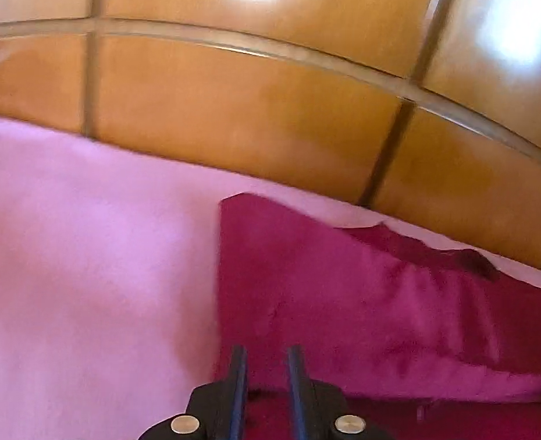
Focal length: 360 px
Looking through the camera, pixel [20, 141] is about thirty-five centimetres away.
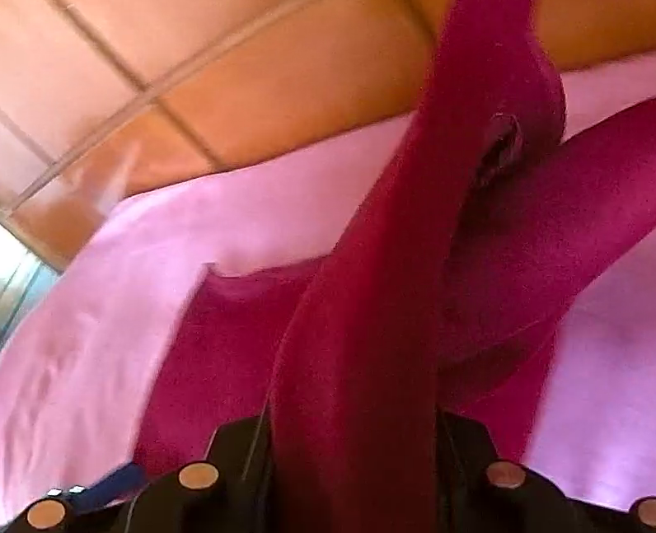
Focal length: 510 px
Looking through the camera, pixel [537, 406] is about twenty centimetres away.
